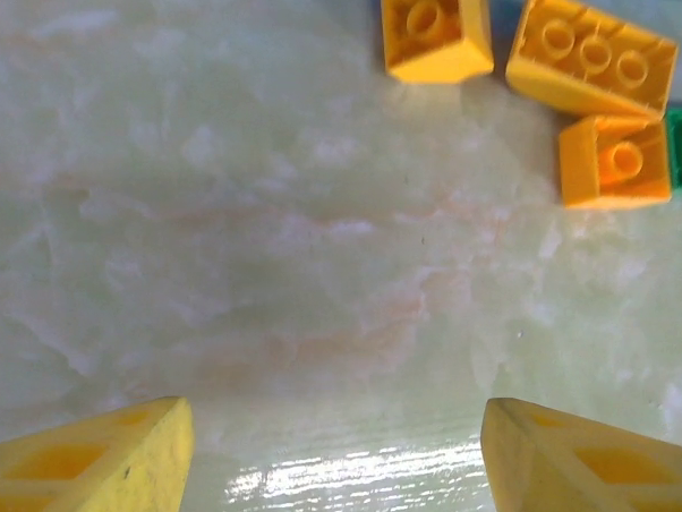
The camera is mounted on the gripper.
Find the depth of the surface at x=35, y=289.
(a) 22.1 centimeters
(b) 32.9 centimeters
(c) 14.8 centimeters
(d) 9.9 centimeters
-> c
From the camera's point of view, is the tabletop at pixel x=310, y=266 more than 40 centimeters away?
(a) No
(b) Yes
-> a
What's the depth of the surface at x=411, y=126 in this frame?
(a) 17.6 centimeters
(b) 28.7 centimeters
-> a
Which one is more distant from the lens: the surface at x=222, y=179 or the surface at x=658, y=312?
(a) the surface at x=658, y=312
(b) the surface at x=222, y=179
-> a
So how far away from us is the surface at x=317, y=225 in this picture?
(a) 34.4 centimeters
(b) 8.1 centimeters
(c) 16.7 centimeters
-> c
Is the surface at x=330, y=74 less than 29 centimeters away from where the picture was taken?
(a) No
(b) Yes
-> b
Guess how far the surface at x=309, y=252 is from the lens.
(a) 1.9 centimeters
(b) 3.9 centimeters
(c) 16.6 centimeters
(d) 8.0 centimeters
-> c
